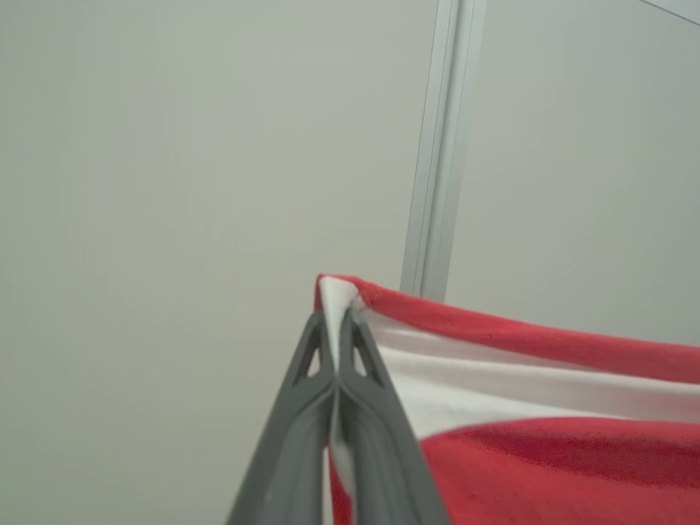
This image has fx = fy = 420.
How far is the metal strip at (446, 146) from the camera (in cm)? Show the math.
Actual span ≈ 6.2 cm
Edge pixels: (419, 143), (463, 149)
Span in pixels = sqrt((463 - 419)^2 + (149 - 143)^2) = 44 px
Depth = focal length * actual span / span in pixels = 420 * 6.2 / 44 = 59.2 cm
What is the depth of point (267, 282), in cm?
48.8
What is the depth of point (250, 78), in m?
0.48
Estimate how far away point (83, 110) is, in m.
0.43
